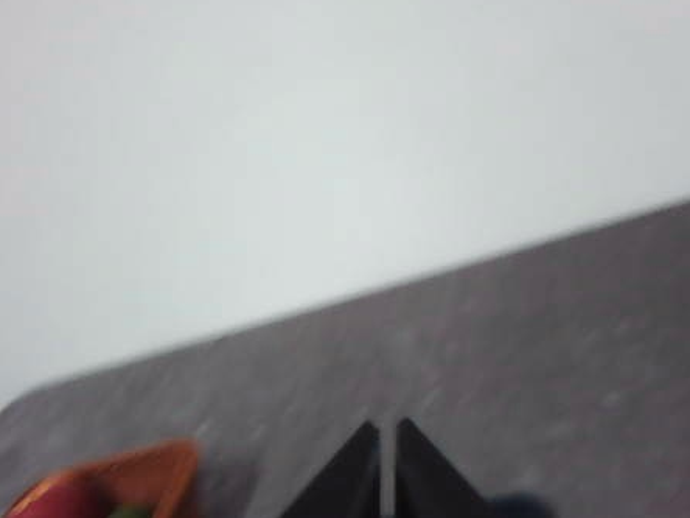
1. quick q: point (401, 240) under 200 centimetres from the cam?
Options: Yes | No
Yes
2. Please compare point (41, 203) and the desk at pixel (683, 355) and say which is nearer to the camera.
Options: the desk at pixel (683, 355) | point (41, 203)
the desk at pixel (683, 355)
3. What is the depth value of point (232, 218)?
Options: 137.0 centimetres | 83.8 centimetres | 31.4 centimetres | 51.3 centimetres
83.8 centimetres
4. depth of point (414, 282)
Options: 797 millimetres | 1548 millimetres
797 millimetres
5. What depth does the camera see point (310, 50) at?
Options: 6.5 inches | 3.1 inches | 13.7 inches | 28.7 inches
28.7 inches
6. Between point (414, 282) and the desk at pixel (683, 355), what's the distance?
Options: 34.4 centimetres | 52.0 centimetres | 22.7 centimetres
34.4 centimetres
